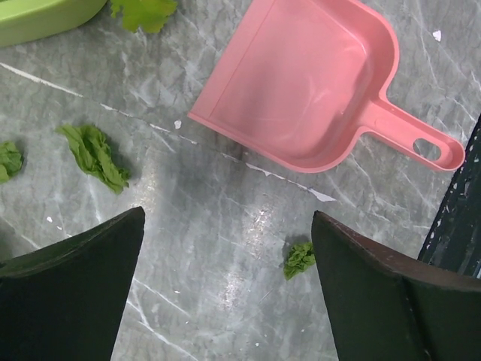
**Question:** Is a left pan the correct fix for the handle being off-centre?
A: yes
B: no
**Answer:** B

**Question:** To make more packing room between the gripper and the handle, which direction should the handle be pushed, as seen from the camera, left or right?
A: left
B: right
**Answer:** B

